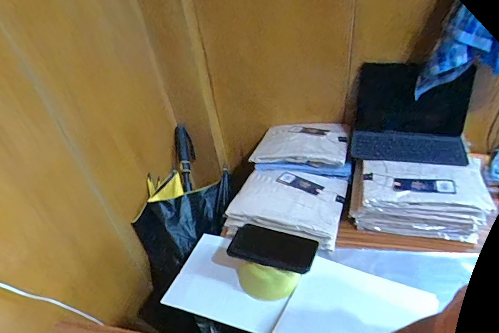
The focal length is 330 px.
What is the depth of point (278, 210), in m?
0.79
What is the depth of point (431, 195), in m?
0.73
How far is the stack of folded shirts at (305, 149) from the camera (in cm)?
95.8
